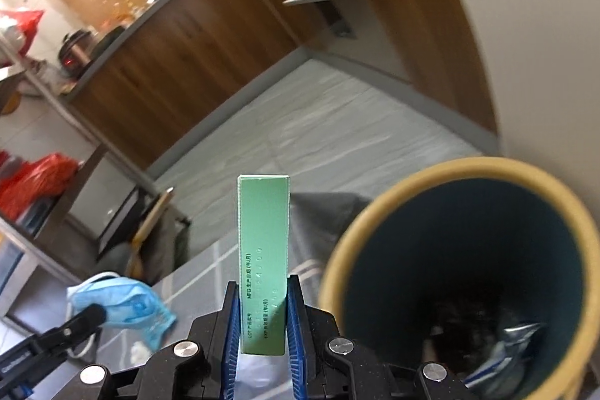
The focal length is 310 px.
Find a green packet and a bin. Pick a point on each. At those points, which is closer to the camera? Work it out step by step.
Green packet: at (262, 195), depth: about 10.4 cm
Bin: at (481, 218), depth: about 27.4 cm
Compare the depths: 10.4 < 27.4
Answer: green packet
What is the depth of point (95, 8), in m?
1.542
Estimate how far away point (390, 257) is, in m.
0.315
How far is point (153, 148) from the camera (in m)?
1.739
